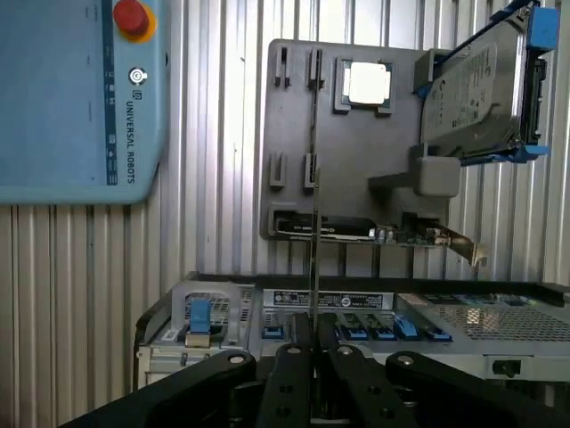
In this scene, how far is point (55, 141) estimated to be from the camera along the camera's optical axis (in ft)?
1.127

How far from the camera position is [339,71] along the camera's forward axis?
0.369 metres

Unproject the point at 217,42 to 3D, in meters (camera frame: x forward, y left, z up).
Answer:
(0.381, 0.073, 0.192)

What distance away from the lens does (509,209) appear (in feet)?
1.338

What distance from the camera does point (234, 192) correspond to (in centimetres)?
38.7

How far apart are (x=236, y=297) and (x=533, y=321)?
262mm

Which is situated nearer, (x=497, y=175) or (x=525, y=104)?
(x=525, y=104)

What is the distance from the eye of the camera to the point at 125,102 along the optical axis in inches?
13.30

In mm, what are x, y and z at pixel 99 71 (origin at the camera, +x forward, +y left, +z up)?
(339, 181, 143)

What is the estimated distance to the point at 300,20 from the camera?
38.4 centimetres

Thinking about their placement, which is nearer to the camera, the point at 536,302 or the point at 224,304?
the point at 224,304

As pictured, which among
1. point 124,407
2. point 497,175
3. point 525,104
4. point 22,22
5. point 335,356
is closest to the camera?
point 124,407

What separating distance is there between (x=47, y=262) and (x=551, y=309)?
529mm

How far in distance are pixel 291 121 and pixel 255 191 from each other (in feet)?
0.279

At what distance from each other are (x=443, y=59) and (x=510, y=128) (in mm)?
133

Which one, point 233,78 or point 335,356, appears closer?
point 335,356

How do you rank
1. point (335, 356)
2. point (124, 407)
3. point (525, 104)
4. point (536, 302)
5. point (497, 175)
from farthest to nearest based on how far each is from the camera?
point (497, 175) → point (536, 302) → point (525, 104) → point (335, 356) → point (124, 407)

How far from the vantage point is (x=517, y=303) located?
364 millimetres

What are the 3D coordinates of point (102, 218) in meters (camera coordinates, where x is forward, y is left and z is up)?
(0.381, 0.199, -0.001)

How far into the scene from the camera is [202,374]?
0.091 metres

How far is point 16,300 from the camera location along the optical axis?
38.2cm

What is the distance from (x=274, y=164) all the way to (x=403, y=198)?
0.485ft

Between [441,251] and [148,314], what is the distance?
323 mm
